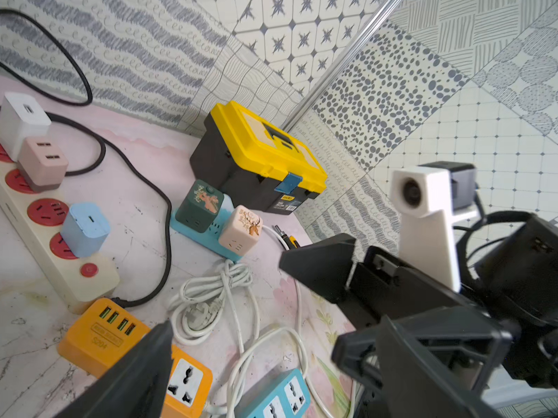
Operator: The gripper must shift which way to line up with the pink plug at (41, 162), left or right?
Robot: Left.
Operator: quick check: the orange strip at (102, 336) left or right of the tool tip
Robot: Left.
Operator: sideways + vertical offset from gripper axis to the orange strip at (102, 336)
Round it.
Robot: 7 inches left / 5 inches down.
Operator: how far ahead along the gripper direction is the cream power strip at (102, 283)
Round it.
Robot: 5 inches.
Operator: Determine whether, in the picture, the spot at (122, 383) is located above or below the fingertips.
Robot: Below.
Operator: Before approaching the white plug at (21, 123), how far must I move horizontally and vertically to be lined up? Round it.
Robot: 11 inches left / 2 inches up.
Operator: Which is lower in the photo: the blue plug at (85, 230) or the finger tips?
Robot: The finger tips.
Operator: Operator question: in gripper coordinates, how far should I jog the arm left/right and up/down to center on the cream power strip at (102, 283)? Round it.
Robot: 8 inches left / 4 inches down.
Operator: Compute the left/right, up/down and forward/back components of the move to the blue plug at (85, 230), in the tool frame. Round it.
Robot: 8 inches left / 2 inches down / 6 inches forward.
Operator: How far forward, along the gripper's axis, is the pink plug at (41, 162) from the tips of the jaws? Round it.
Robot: 7 inches.
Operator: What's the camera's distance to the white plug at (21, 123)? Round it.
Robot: 10 inches.
